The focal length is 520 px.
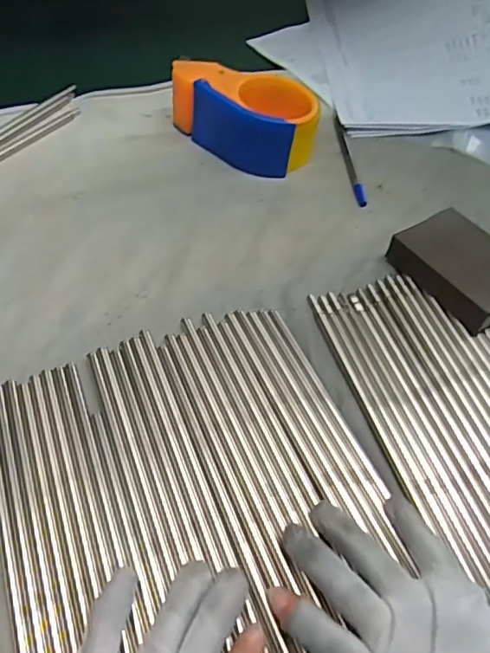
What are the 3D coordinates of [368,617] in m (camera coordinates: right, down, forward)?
(0.061, 0.143, 0.257)

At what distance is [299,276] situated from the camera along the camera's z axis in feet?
1.371

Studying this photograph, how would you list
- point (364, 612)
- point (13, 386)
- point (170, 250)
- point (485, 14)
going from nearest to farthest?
point (364, 612)
point (13, 386)
point (170, 250)
point (485, 14)

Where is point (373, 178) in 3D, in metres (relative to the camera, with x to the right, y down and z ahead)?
(0.123, -0.141, 0.500)

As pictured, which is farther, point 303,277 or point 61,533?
point 303,277

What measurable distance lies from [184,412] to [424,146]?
38.0 cm

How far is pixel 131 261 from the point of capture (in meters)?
0.418

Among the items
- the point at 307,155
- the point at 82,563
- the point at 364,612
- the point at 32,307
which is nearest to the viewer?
the point at 364,612

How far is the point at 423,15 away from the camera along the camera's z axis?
0.638m

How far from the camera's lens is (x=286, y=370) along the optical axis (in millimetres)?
365

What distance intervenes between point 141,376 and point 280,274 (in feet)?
0.455

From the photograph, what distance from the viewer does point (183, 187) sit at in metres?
0.477

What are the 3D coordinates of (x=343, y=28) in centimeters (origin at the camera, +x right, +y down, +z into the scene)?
(12.5, -37.9, 66.5)

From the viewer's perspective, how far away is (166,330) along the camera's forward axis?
381mm

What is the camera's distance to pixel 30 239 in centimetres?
42.7

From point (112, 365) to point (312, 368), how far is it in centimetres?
13.9

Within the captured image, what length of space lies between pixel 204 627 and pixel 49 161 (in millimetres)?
408

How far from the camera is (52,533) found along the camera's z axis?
0.972 feet

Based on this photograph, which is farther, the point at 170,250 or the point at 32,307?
the point at 170,250

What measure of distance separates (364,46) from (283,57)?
0.105 metres

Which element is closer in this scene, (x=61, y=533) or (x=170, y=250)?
(x=61, y=533)

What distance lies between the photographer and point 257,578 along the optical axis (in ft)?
0.943

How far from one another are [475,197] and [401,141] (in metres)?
0.099
